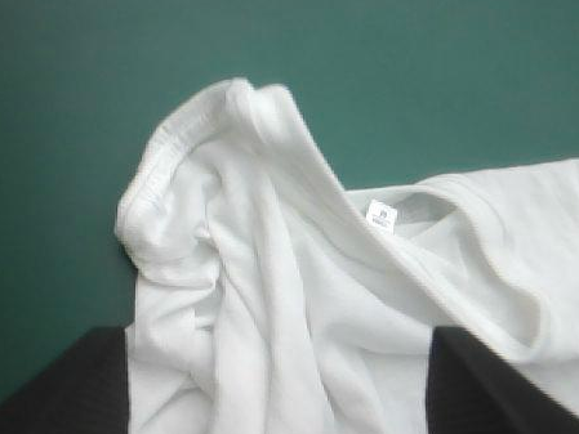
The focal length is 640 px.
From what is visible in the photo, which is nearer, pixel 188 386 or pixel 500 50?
pixel 188 386

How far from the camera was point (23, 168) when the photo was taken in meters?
0.314

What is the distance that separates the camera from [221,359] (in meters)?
0.277

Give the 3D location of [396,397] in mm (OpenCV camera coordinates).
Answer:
(52, 88, 314)

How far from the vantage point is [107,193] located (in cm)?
31.8

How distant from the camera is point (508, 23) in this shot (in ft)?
1.279

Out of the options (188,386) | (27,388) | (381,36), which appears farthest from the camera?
(381,36)

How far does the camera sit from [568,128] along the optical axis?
0.378m

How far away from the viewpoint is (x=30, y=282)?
30.2 cm

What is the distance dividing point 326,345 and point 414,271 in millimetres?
54

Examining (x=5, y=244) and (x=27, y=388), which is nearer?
(x=27, y=388)

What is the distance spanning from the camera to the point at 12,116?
1.048 ft

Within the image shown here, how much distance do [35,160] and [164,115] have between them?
0.068 meters

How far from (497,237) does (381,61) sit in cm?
12.2

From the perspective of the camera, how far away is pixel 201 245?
0.987ft

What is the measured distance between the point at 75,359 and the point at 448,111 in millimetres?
305

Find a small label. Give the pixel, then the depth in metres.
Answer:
[383,217], 0.326 metres

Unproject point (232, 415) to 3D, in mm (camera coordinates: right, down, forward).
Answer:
(-24, 83, 268)
